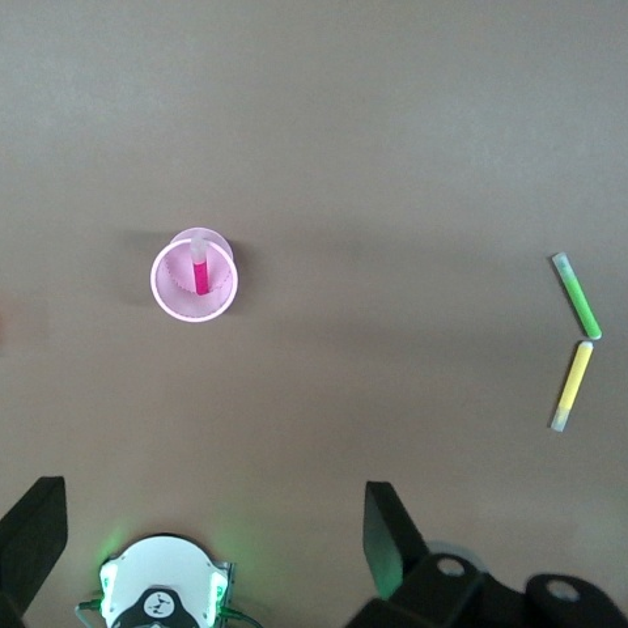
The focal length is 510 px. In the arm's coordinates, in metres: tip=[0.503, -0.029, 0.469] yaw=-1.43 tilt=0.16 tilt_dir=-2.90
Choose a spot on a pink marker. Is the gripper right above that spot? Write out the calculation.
Pink marker: pixel (200, 276)
Going straight down, the gripper lands at: (230, 290)
Offset right in the image ≈ -0.034 m
Offset up in the image ≈ 0.009 m
Image right, in the arm's axes = (cos(yaw), sin(yaw)) = (cos(-1.43), sin(-1.43)) = (0.140, -0.990)
Image up, in the arm's axes = (-sin(yaw), cos(yaw)) = (0.990, 0.140)
Move = offset right × image right + offset up × image up = -0.034 × (0.140, -0.990) + 0.009 × (0.990, 0.140) = (0.004, 0.035) m
Target = tip + move = (0.503, -0.029) + (0.004, 0.035) = (0.507, 0.006) m
Distance to move = √(0.004² + 0.035²) = 0.035 m
Lined up (within 0.02 m)? 0.035 ≥ 0.02, so no
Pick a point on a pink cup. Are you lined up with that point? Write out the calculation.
Pink cup: pixel (175, 293)
Going straight down, the gripper lands at: (230, 290)
Offset right in the image ≈ -0.065 m
Offset up in the image ≈ -0.013 m
Image right, in the arm's axes = (cos(yaw), sin(yaw)) = (cos(-1.43), sin(-1.43)) = (0.140, -0.990)
Image up, in the arm's axes = (-sin(yaw), cos(yaw)) = (0.990, 0.140)
Move = offset right × image right + offset up × image up = -0.065 × (0.140, -0.990) + (-0.013) × (0.990, 0.140) = (-0.022, 0.063) m
Target = tip + move = (0.503, -0.029) + (-0.022, 0.063) = (0.481, 0.034) m
Distance to move = √((-0.022)² + 0.063²) = 0.067 m
Lined up (within 0.02 m)? 0.067 ≥ 0.02, so no
